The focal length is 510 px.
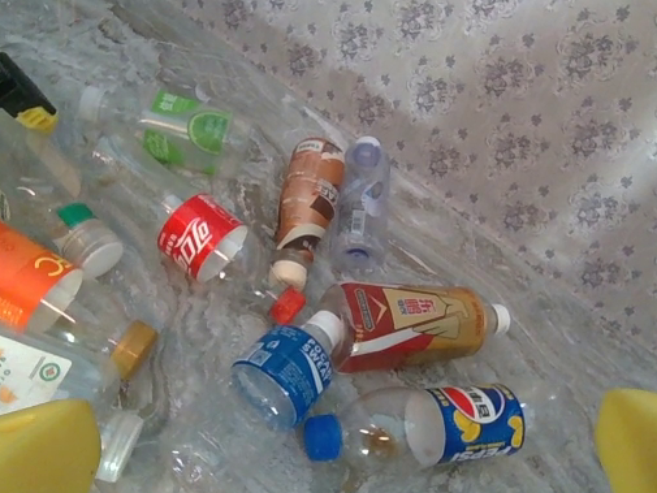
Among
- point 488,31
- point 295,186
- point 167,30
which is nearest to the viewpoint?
point 295,186

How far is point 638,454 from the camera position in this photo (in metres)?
0.082

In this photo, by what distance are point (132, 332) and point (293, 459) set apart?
0.494 feet

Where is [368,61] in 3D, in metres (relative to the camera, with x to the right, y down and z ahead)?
(0.050, -0.227, 0.615)

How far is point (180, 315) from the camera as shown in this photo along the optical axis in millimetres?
423

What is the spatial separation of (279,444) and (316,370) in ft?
0.228

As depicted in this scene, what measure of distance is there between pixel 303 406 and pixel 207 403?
7.9cm

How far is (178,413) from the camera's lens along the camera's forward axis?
376 millimetres

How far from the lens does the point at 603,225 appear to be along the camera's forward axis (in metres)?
0.571

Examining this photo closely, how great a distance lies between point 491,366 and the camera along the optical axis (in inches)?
19.80

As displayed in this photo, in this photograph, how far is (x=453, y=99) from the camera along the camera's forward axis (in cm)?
58.5

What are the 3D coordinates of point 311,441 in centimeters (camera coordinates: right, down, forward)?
(-1.2, 13.6, 36.0)

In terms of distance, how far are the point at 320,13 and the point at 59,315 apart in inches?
18.10

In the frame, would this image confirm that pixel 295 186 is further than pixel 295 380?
Yes

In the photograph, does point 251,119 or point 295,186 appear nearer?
point 295,186

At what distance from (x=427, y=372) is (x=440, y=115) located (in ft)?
1.010

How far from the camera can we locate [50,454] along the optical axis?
3.24 inches

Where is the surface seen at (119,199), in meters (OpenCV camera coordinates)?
(-0.193, -0.043, 0.471)

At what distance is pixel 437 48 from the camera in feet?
1.843

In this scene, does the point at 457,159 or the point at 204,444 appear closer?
the point at 204,444

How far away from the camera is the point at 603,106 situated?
1.656 feet

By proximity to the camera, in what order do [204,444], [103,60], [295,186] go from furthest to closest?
1. [103,60]
2. [295,186]
3. [204,444]

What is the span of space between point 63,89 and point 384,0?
36.3 centimetres
